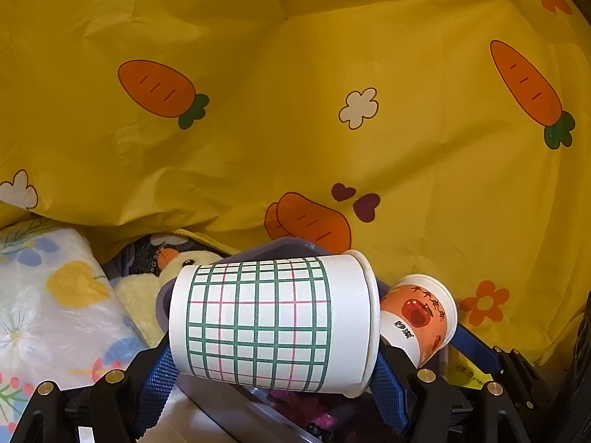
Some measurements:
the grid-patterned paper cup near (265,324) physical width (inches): 2.0
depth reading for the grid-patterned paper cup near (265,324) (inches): 3.5
